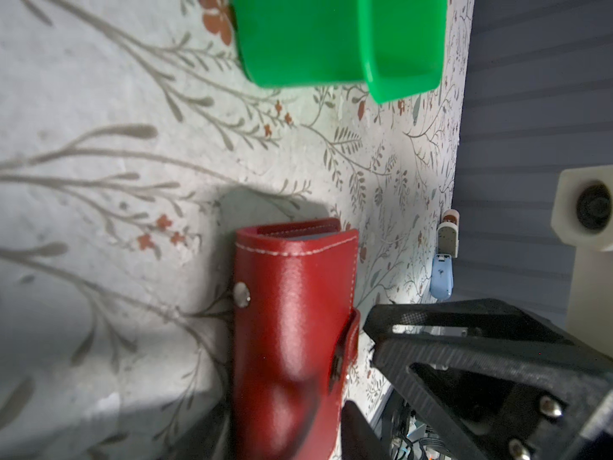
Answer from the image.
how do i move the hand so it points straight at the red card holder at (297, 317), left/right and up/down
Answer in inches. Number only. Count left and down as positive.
(-0.2, -1.5)
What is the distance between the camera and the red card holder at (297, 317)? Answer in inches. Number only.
3.1
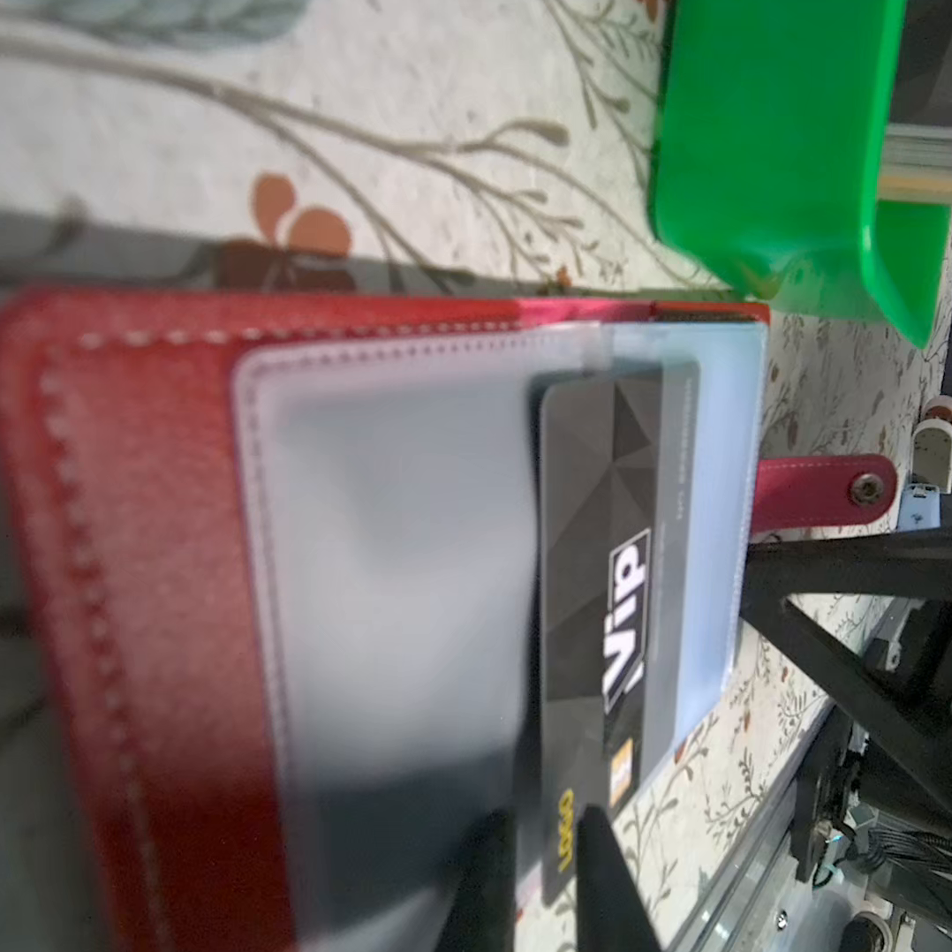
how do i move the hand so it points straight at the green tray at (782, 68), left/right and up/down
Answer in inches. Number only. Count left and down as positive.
(-1.5, -4.1)
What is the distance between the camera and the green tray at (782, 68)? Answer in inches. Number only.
3.7
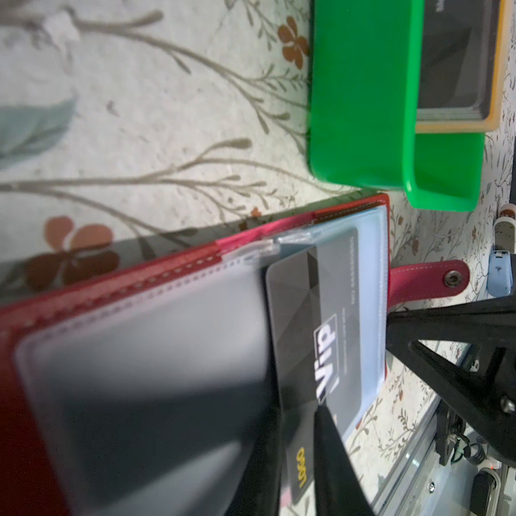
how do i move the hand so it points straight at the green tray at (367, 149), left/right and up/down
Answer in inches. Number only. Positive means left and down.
(-0.8, -3.0)
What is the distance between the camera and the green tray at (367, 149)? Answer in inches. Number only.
3.3
